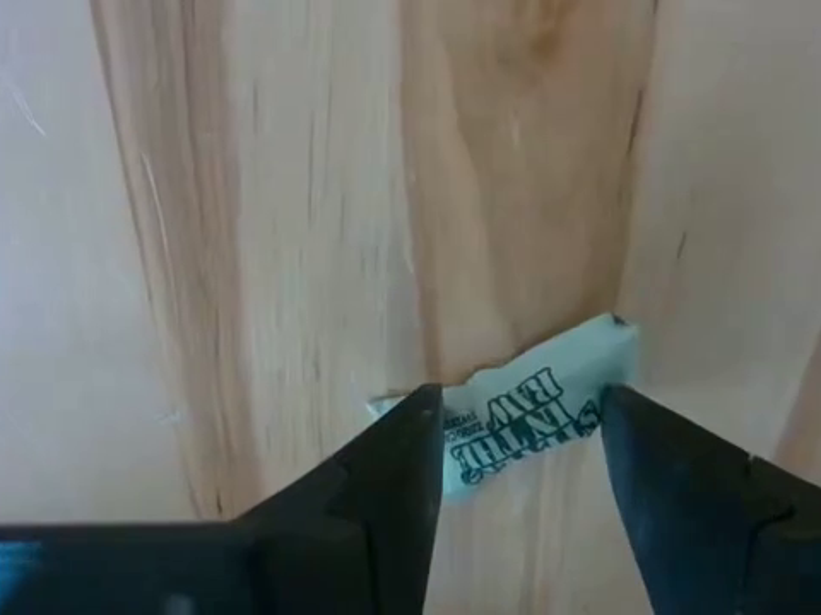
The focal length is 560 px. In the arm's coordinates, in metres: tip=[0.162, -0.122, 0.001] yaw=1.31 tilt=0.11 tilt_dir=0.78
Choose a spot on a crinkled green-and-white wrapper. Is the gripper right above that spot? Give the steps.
Crinkled green-and-white wrapper: pixel (522, 409)
Going straight down, the gripper lands at: (525, 408)
Error right in the image ≈ 0.000 m
Error up in the image ≈ 0.000 m
Image right, in the arm's axes = (cos(yaw), sin(yaw)) = (cos(1.31), sin(1.31)) = (0.258, 0.966)
Image up, in the arm's axes = (-sin(yaw), cos(yaw)) = (-0.966, 0.258)
Move = error right × image right + error up × image up = 0.000 × (0.258, 0.966) + 0.000 × (-0.966, 0.258) = (0.000, 0.000) m
Goal = tip + move = (0.162, -0.122) + (0.000, 0.000) = (0.162, -0.122) m
Distance to move = √(0.000² + 0.000²) = 0.000 m
Lined up (within 0.02 m)? 0.000 < 0.02, so yes
